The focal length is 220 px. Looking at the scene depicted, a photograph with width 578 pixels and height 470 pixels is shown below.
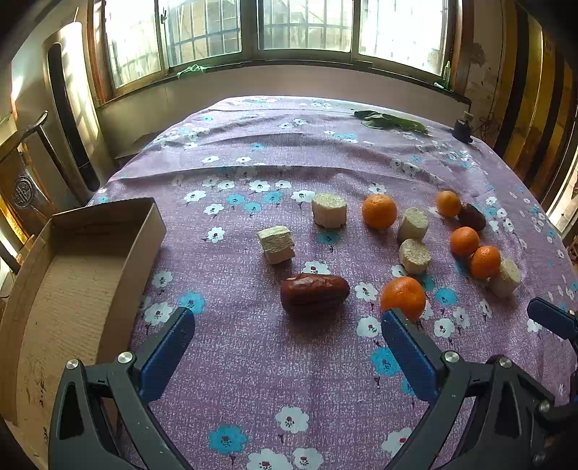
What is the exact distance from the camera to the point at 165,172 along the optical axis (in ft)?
0.875

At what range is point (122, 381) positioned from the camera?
1.86 inches

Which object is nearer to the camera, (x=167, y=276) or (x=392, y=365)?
(x=392, y=365)

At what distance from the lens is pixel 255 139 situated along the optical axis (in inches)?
13.33

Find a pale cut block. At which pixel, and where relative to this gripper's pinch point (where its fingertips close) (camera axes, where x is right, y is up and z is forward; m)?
[276, 244], offset (-0.009, 0.034, 0.035)

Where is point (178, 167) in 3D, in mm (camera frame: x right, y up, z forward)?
(-170, 117, 297)

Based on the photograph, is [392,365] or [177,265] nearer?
[392,365]

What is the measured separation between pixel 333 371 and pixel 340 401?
22mm

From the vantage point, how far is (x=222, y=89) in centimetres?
106.0

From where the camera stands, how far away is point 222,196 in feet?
0.803

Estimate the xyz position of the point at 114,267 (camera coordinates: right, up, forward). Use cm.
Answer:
(-17.2, -2.3, 17.0)

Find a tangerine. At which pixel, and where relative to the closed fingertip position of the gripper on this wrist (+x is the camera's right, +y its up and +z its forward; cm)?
[403,297], offset (7.7, -0.1, 0.1)

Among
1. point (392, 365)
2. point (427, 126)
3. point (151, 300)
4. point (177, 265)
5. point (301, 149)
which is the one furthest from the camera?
point (427, 126)

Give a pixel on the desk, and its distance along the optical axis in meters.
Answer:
(325, 380), 0.121 meters

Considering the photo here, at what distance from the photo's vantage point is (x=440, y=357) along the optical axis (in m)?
0.062

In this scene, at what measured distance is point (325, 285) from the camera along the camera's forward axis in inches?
5.47

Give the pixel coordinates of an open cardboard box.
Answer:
(90, 253)

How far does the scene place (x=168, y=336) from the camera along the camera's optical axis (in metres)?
0.081

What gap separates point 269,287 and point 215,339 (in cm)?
5.7

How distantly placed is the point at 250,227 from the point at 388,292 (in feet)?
0.438

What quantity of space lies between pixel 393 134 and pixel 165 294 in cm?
48.8
